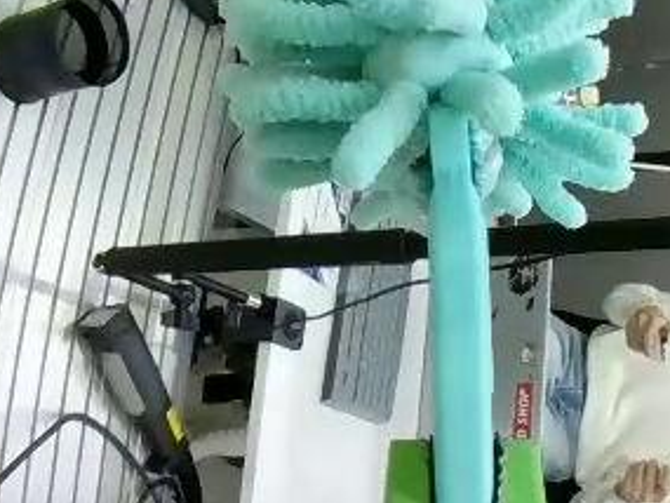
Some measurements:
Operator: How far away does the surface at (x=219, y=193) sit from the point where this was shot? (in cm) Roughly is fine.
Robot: 95 centimetres
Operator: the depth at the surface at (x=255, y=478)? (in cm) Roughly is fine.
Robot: 81 centimetres
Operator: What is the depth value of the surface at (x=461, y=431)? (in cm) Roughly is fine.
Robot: 13 centimetres
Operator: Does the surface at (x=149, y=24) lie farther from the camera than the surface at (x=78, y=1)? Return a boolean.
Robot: true
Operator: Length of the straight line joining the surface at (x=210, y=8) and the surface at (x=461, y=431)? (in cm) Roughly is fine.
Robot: 87 centimetres
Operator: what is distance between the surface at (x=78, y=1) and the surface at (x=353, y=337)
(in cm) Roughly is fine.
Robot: 48 centimetres
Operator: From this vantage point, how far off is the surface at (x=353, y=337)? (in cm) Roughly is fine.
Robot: 96 centimetres
